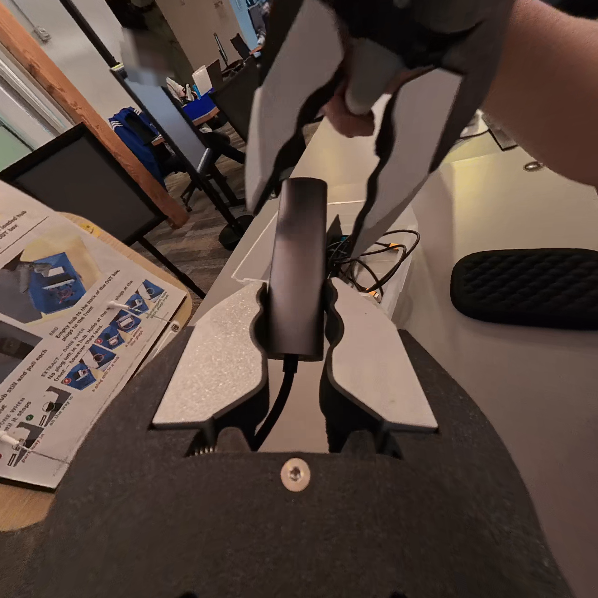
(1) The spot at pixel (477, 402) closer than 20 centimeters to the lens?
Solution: No.
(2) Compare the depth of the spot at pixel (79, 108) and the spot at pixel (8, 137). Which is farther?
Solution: The spot at pixel (8, 137).
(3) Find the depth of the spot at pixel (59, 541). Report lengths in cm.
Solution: 4.3 centimeters.
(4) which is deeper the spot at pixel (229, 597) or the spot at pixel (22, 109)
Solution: The spot at pixel (22, 109).
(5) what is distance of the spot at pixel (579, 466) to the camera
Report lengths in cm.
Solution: 24.3 centimeters.
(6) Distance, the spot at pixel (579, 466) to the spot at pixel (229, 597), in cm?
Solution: 36.9 centimeters.
